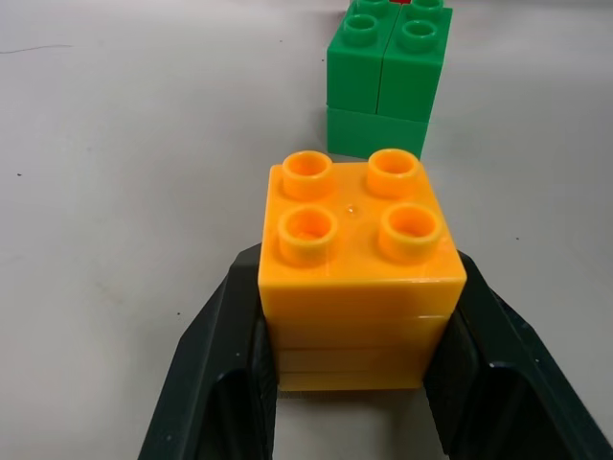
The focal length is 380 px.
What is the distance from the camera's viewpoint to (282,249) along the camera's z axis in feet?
0.210

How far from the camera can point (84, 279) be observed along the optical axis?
10.6 cm

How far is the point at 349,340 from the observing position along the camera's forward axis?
0.226ft

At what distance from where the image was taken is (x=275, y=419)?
7.3 centimetres

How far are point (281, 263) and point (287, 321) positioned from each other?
0.011 m

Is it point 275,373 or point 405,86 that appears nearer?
point 275,373

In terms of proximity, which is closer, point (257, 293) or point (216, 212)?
point (257, 293)

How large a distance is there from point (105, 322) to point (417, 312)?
0.080 m

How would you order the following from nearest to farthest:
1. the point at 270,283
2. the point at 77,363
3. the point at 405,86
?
the point at 270,283, the point at 77,363, the point at 405,86

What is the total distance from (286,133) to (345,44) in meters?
0.043

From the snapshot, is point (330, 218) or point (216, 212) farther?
point (216, 212)

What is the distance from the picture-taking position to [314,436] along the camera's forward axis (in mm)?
78

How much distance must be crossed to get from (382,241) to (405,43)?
7.9 cm

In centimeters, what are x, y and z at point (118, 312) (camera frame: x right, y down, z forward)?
(-5.0, 2.2, 10.0)

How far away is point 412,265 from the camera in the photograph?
6.2 cm

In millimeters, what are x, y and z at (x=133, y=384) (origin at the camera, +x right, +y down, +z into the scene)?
(-40, 36, 87)

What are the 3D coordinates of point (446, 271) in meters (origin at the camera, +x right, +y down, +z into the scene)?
(0.024, 0.007, 0.063)

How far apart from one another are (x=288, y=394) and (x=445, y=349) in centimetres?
3.5

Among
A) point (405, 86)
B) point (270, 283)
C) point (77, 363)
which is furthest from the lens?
point (405, 86)

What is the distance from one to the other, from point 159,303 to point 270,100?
101mm

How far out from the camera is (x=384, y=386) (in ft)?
0.260

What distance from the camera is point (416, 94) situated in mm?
117

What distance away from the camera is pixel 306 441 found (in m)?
0.077
